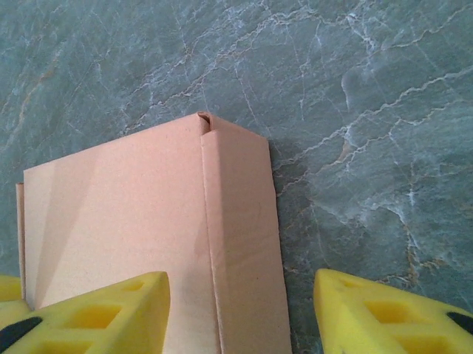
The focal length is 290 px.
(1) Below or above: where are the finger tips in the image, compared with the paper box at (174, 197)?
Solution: below
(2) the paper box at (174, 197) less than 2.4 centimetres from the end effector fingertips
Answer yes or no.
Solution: no
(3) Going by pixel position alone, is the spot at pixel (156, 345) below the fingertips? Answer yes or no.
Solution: yes
